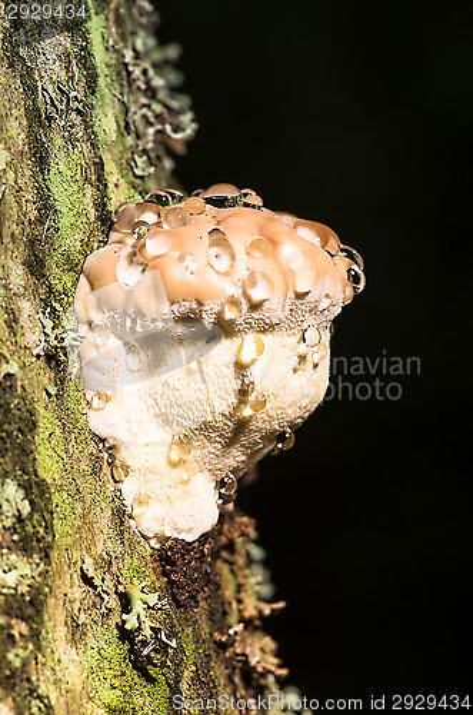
Tell me if the polypore mushroom at (206, 345) would slide into a 100 mm opening without touching the sides.
yes
Need to know how long the brown mushroom cap at (226, 255) is before moving on. No need to be exact.
61 mm
